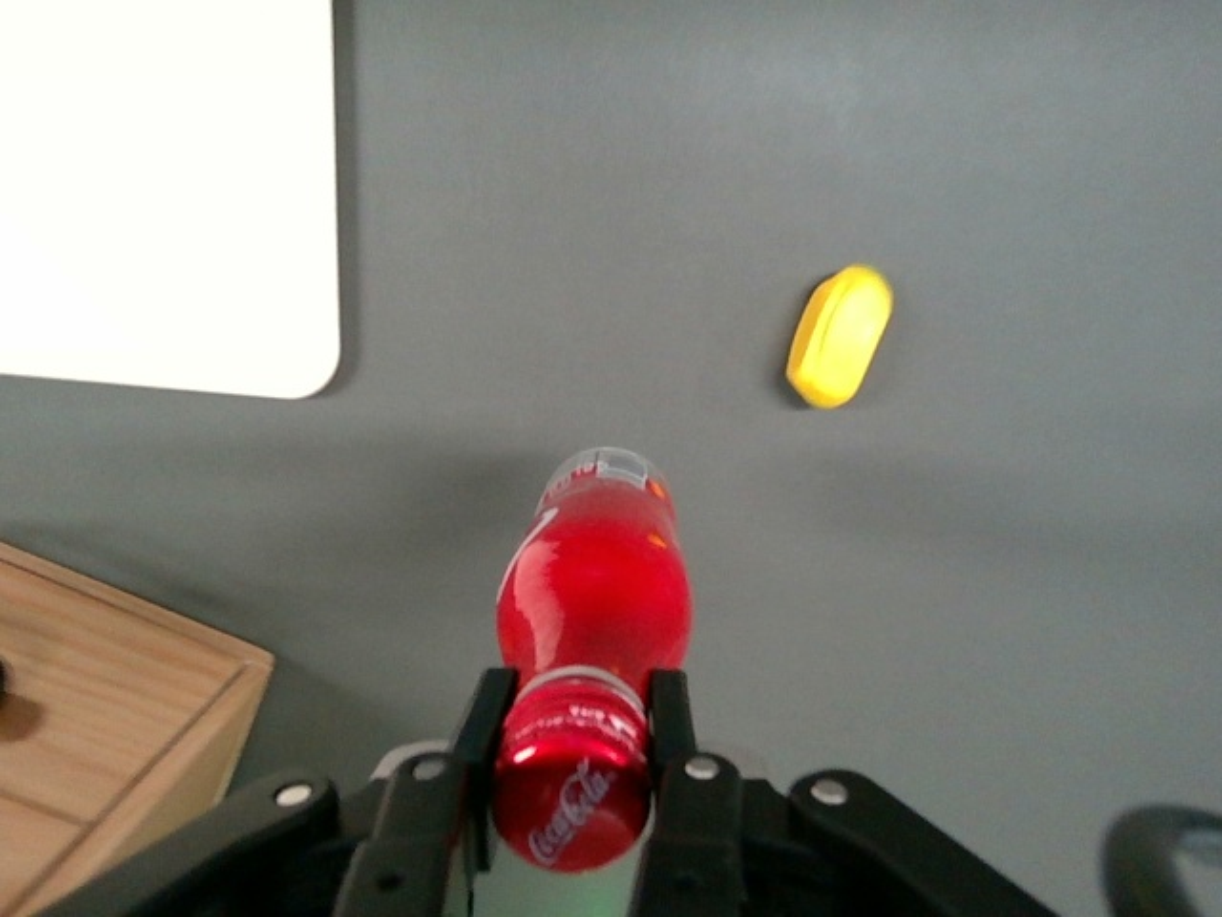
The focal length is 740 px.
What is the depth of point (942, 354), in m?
0.46
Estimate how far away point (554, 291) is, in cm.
44.6
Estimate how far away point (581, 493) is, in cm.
21.7
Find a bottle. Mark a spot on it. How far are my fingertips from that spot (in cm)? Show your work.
Where the fingertips would meet: at (574, 712), depth ≈ 15.5 cm
Bottle: at (596, 593), depth ≈ 16.1 cm
Ahead = object depth - fingertip depth = 16.1 - 15.5 = 0.6 cm
Right of the fingertips ≈ 0.5 cm
Down from the fingertips ≈ -2.4 cm
Total distance = √(ahead² + right² + down²) = √(0.6² + 0.5² + (-2.4)²) = 2.5 cm
